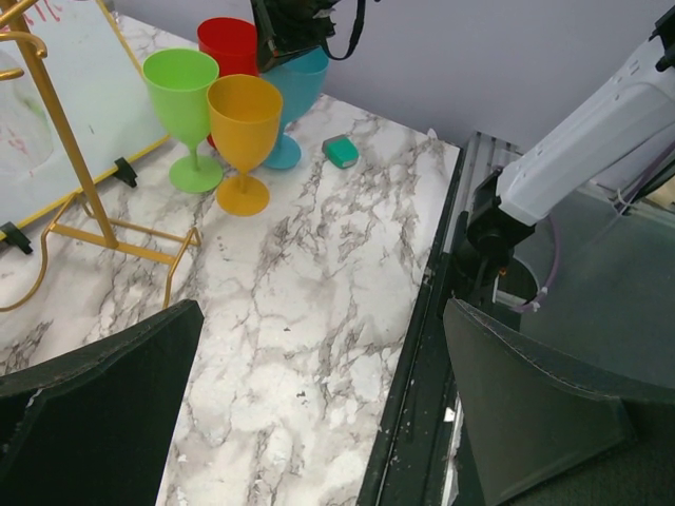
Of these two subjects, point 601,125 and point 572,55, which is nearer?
point 601,125

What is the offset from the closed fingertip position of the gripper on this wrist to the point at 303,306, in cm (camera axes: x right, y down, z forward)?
(-4.1, 4.1, 37.1)

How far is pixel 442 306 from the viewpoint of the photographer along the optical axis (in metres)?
0.553

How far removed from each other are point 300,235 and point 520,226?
0.929 feet

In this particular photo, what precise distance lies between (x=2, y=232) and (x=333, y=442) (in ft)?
1.427

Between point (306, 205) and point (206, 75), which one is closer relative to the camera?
point (206, 75)

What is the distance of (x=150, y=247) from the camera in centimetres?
52.2

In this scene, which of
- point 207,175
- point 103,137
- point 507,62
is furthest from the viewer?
point 507,62

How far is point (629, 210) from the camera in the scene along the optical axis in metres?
0.738

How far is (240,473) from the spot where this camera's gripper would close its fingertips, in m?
0.336

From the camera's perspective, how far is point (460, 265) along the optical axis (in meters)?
0.574

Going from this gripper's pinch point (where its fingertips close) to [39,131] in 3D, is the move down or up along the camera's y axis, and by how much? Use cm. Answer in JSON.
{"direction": "up", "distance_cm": 12.9}

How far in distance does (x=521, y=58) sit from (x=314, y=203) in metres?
0.411

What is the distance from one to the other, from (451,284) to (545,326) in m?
0.145

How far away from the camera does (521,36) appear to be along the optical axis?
2.077ft

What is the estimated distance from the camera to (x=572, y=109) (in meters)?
0.693

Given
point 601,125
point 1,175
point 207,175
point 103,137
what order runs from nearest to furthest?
1. point 601,125
2. point 1,175
3. point 103,137
4. point 207,175

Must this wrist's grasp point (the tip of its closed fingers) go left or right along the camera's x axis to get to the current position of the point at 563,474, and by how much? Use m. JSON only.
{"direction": "right", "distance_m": 0.046}

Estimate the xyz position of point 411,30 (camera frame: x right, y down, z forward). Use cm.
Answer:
(11.7, -37.7, 67.8)

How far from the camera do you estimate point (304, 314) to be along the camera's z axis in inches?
20.22

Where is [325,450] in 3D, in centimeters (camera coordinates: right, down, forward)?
(-1.6, 20.3, 43.3)

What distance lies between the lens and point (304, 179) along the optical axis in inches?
25.02

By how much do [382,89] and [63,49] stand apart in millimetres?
504

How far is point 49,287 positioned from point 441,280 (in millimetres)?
488

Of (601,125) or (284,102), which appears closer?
(601,125)

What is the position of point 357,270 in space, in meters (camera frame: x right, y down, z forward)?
(0.022, 0.017, 0.564)

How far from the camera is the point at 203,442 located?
16.35 inches
